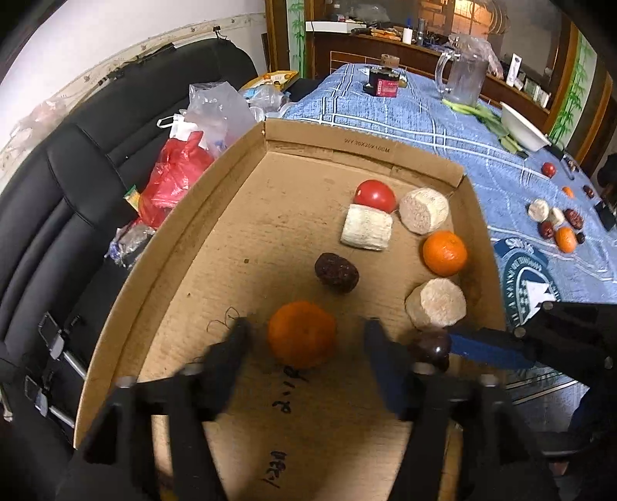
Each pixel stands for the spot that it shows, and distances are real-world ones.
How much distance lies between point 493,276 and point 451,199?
0.11 metres

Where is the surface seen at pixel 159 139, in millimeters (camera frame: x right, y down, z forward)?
(-536, -434, 653)

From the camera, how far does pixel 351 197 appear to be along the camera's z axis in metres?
0.19

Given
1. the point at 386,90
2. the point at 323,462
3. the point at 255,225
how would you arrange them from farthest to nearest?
1. the point at 386,90
2. the point at 255,225
3. the point at 323,462

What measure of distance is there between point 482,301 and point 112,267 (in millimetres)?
838

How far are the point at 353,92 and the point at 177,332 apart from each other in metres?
0.42

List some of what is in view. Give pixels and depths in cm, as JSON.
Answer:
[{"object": "cardboard tray", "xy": [181, 247], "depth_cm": 13.8}, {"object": "mandarin", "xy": [302, 334], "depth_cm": 10.1}]

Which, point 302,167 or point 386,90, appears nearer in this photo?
point 302,167

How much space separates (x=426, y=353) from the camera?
3.75 inches

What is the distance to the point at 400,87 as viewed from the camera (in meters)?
0.40

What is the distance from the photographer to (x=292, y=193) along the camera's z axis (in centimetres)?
18.9

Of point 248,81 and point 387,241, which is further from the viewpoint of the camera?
point 248,81

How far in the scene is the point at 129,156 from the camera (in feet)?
1.91

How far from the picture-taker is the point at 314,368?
11.6 centimetres

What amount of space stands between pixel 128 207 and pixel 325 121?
71.1 centimetres

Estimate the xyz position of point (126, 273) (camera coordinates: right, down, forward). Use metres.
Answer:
(-0.523, 0.039, 0.537)

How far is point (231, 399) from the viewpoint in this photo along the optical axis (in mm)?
104

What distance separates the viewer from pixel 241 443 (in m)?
0.09
